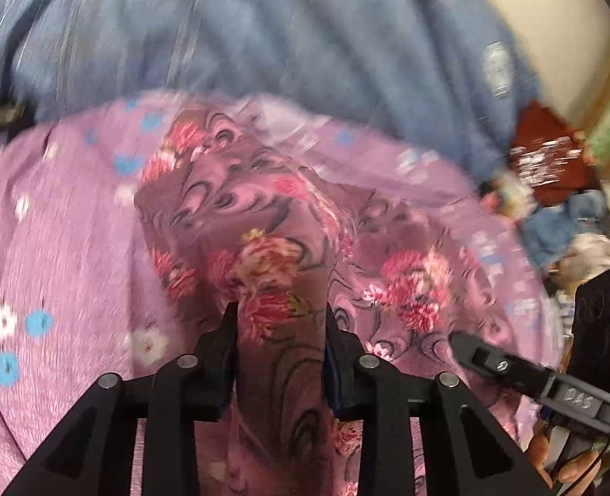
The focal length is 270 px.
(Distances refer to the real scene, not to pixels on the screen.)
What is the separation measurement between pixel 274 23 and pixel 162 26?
130 millimetres

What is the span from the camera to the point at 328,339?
9.3 centimetres

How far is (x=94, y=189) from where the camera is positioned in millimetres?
156

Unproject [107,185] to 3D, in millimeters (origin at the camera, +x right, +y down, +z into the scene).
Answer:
(-152, -48, 165)

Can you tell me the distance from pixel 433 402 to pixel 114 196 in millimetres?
224

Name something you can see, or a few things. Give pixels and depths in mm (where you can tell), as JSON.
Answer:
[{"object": "lilac bedspread", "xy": [50, 225], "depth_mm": 122}, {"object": "mauve floral garment", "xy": [257, 217]}, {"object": "blue striped cover", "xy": [248, 27], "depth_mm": 232}]

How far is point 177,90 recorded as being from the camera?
251 millimetres

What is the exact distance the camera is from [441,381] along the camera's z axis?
6.8 centimetres

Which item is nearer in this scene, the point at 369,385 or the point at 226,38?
the point at 369,385

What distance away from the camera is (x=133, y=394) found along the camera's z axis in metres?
0.060

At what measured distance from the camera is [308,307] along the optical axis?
94 mm

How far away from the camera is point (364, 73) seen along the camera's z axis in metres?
0.296

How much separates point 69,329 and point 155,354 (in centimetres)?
5.4

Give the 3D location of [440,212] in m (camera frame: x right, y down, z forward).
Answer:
(0.206, -0.052, 0.373)

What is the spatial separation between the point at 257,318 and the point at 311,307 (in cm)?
1.9

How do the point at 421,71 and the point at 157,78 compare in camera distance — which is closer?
the point at 157,78

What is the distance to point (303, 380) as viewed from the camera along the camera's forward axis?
0.272 ft

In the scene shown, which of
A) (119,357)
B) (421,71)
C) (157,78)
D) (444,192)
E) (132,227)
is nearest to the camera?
(119,357)
